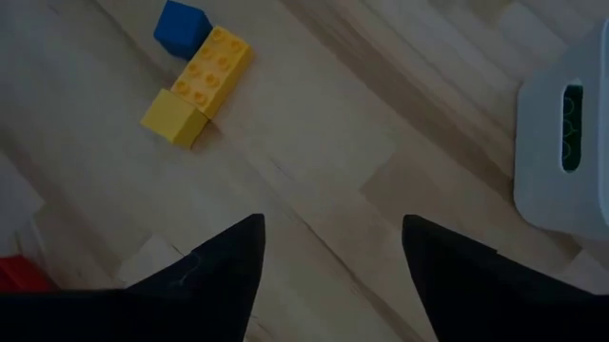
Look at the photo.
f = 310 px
**Question:** Laying a cloth over one half of the frame, right or left, which half leaves the blue cube at (183, 29) covered? Return JSON.
**Answer:** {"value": "left"}

**Question:** Which way should the wrist camera pan, left or right, to push the blue cube at (183, 29) out of the image soonest? Return JSON.
**Answer:** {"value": "right"}

